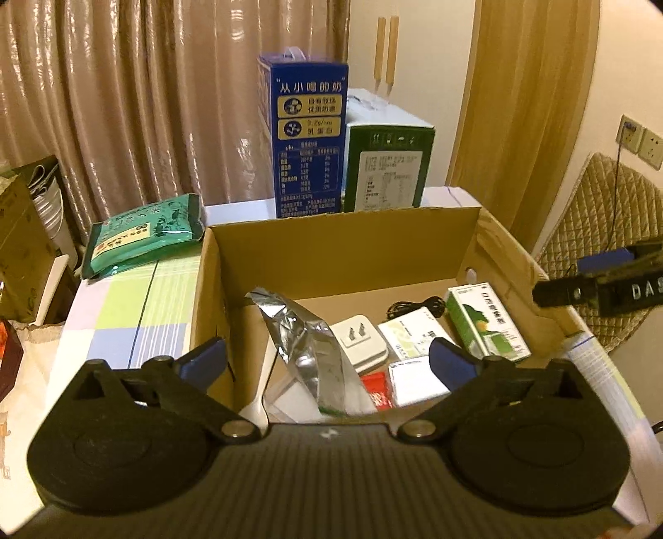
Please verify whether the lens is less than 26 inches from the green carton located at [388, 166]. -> Yes
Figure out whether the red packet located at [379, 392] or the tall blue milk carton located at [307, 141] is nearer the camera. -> I'd say the red packet.
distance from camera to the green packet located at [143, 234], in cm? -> 40.8 centimeters.
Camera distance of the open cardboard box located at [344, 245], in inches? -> It's about 13.8 inches away.
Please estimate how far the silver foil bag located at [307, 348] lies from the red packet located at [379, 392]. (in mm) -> Best guess: 101 millimeters.
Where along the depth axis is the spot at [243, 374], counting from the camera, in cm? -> Its depth is about 31.3 centimeters.
